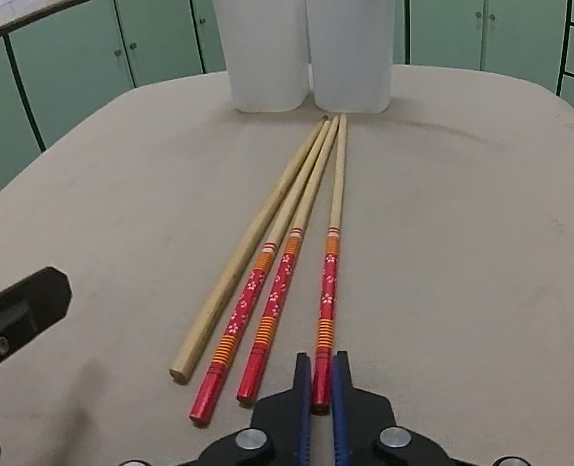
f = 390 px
### What's the distance to the point at x=143, y=391 from the camera position? Roughly is fine.
13cm, roughly.

### What's the distance to the point at x=382, y=6 from the camera position? Roughly is fine.
25cm, roughly.

### What's the distance to the point at x=543, y=75 from the camera position? Roughly is fine.
131cm, roughly.

### What's the distance to the point at x=440, y=23 from the camera position? Roughly is fine.
147cm, roughly.

### What's the distance to the point at x=255, y=107 from the camera position? Roughly is fine.
33cm, roughly.

### What's the distance to the point at x=405, y=304 from the camera position? Roughly is fine.
14cm, roughly.

